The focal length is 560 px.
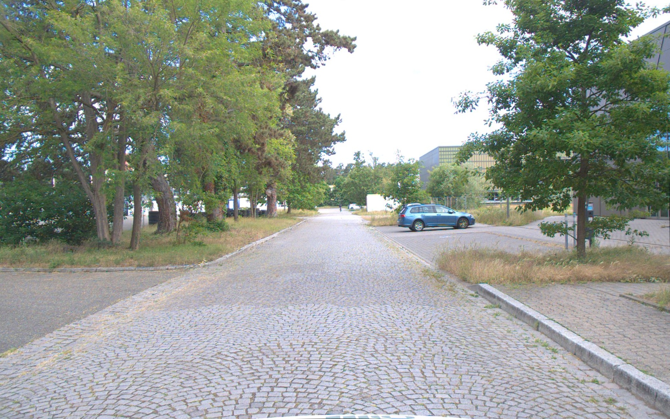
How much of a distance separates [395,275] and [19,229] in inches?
504

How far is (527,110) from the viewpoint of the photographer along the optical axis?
1121 cm

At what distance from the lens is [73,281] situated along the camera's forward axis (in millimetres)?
12821

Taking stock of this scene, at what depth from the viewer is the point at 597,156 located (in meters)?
12.4

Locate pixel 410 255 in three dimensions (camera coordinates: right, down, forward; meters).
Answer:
(2.25, 1.51, 18.14)

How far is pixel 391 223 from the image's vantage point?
4256 cm

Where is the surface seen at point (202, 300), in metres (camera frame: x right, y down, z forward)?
(-2.36, 1.54, 9.66)

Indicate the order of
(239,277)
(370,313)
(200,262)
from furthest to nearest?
(200,262) → (239,277) → (370,313)

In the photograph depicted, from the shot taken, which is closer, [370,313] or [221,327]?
[221,327]

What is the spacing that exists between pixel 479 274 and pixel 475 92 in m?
3.87

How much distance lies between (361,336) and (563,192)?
7764mm

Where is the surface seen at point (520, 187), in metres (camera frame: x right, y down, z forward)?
(3.82, -0.37, 11.98)

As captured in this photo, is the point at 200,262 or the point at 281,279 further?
the point at 200,262

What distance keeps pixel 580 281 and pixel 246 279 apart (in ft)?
21.9

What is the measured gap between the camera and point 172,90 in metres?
14.5

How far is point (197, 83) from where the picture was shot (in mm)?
15012

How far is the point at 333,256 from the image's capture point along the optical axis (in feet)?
56.0

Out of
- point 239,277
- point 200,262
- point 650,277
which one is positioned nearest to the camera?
point 650,277

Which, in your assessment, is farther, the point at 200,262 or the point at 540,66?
the point at 200,262

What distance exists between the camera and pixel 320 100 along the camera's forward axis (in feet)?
184

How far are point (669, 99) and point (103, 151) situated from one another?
14794mm

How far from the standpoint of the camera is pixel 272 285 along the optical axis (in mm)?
11064

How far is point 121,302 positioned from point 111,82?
5.60m
